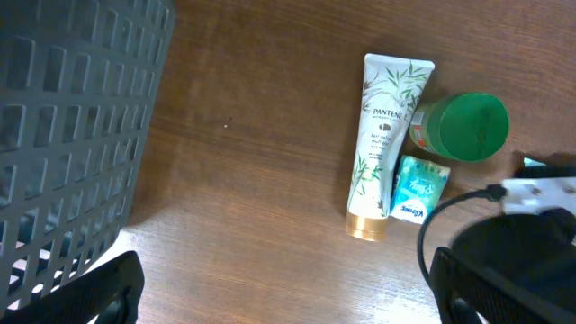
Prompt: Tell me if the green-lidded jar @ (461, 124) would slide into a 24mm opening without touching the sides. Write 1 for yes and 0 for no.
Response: 0

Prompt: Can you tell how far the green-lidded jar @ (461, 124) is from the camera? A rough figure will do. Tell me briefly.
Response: 273mm or so.

